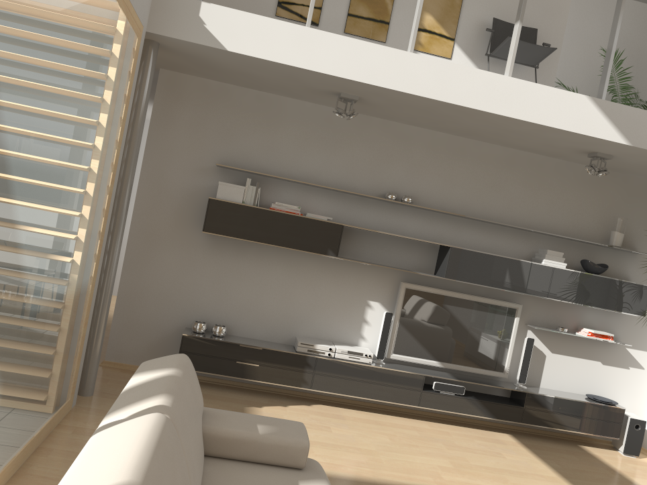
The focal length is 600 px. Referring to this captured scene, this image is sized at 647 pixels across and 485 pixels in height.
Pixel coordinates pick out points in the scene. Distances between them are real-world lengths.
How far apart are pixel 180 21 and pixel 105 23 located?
1.13m

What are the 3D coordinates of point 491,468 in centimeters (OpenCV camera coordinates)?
(131, 177, 464)

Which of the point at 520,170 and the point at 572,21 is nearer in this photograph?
the point at 520,170

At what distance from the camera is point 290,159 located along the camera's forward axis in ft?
17.9

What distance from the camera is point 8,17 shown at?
6.69 ft

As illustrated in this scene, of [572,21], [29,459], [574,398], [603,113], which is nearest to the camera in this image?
[29,459]

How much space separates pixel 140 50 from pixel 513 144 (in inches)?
133

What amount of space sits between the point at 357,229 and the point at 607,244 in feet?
8.30

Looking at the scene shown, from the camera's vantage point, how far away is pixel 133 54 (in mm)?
3967

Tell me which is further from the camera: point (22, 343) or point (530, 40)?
point (530, 40)

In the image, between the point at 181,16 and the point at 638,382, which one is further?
the point at 638,382

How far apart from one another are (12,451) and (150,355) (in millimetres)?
2377

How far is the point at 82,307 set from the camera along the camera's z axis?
390 centimetres

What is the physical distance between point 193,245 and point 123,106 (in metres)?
1.70

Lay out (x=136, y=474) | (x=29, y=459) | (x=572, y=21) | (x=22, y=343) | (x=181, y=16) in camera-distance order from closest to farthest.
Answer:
(x=136, y=474) → (x=22, y=343) → (x=29, y=459) → (x=181, y=16) → (x=572, y=21)

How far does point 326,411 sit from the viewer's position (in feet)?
17.3

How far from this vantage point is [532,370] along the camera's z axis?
589cm

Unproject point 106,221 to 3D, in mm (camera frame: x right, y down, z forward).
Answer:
(-1499, -148, 4103)

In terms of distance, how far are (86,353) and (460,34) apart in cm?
432

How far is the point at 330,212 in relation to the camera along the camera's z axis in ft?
18.2

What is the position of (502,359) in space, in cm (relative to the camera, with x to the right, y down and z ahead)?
(173, 113, 574)

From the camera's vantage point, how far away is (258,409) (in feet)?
16.2

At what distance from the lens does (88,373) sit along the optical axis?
4.43m
